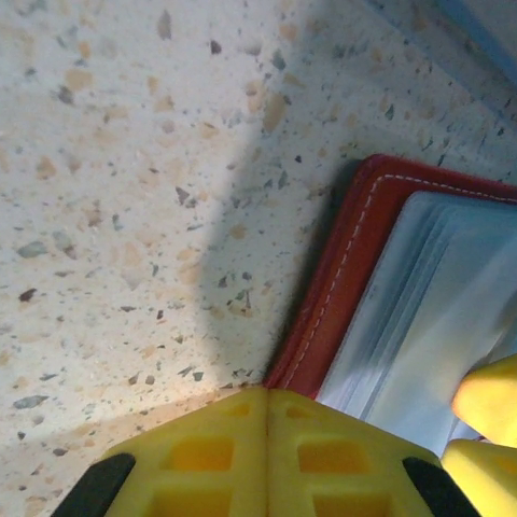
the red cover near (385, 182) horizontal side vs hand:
right
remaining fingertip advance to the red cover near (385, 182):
6 mm
